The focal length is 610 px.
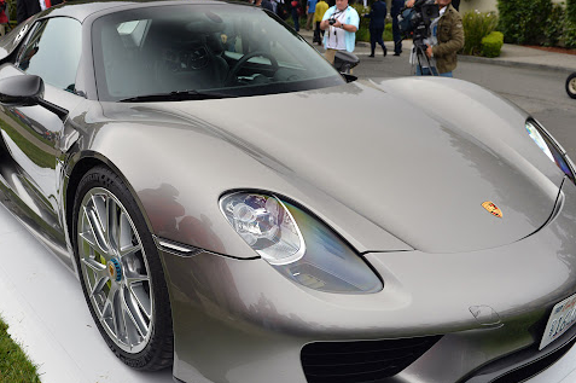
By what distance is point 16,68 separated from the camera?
339 centimetres

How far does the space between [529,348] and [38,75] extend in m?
2.42

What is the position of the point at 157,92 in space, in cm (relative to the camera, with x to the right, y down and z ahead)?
(-57, -43, 262)

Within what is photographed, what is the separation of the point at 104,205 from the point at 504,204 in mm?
1447

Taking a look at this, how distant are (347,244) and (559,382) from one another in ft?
3.61

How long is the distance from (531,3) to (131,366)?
19.4m

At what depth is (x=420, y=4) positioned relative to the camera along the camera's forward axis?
642cm

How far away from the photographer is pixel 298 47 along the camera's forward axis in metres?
3.28

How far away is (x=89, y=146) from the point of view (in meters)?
2.27

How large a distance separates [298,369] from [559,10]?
1932 cm

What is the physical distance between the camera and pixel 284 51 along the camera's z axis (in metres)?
3.19

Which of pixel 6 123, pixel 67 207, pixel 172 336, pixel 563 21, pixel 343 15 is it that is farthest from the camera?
pixel 563 21

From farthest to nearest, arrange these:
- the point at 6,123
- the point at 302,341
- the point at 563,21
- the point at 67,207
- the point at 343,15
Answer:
1. the point at 563,21
2. the point at 343,15
3. the point at 6,123
4. the point at 67,207
5. the point at 302,341

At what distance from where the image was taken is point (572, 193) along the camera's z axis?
2372 mm

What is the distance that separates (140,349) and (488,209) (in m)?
1.32

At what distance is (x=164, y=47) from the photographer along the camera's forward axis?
2.85 meters

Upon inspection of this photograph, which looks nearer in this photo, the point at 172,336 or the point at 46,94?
the point at 172,336

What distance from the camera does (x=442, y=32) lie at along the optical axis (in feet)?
20.8

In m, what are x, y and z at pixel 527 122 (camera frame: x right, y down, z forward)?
(1.11, -0.32, 2.87)

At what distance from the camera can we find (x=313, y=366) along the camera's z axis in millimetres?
1745

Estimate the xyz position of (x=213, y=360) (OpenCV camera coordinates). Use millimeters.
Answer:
(-225, 507, 1809)

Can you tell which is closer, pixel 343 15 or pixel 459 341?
pixel 459 341

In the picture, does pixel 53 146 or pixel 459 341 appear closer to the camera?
pixel 459 341
